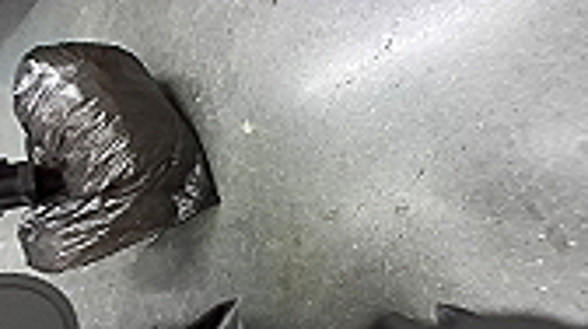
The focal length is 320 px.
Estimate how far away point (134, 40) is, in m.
0.613
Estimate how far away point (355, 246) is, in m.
0.367
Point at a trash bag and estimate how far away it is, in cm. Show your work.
Pixel: (99, 131)
Endpoints: (61, 42), (128, 245)
Apparent size = sqrt((128 - 61)^2 + (245 - 42)^2) = 214 px
Real size ≈ 27.6 cm
Depth = focal length * real size / apparent size = 320 * 27.6 / 214 = 41.3 cm
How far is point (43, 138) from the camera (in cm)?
40.2
